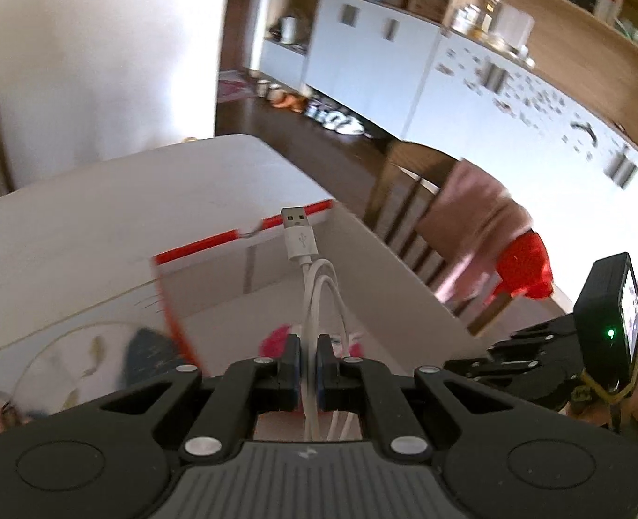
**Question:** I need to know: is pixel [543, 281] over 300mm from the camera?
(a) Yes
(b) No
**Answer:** (a) Yes

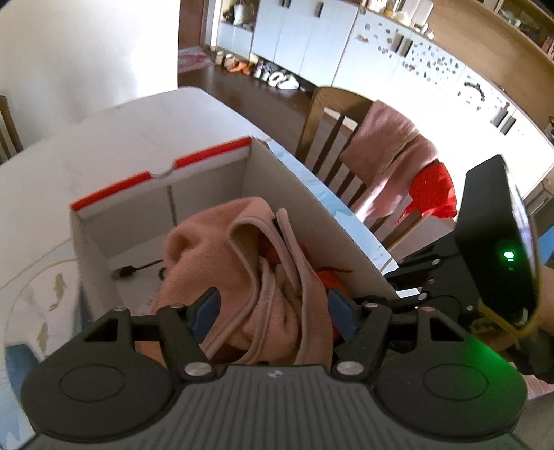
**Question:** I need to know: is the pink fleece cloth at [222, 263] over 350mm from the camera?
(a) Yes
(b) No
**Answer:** (b) No

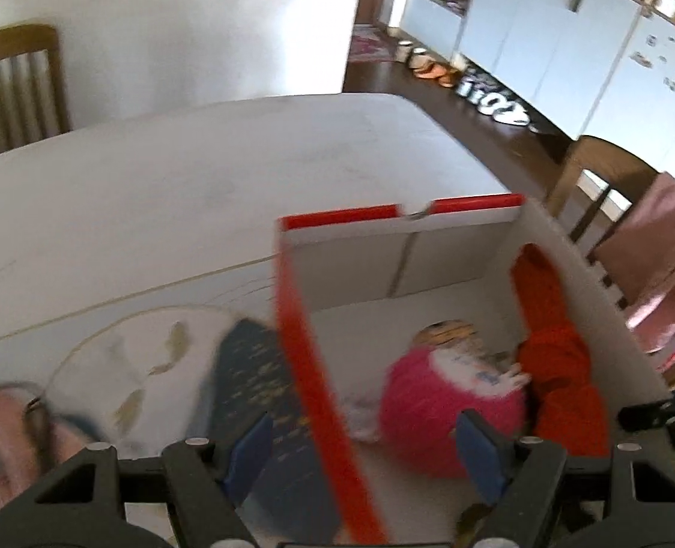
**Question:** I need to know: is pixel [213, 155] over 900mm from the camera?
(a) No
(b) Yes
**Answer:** (a) No

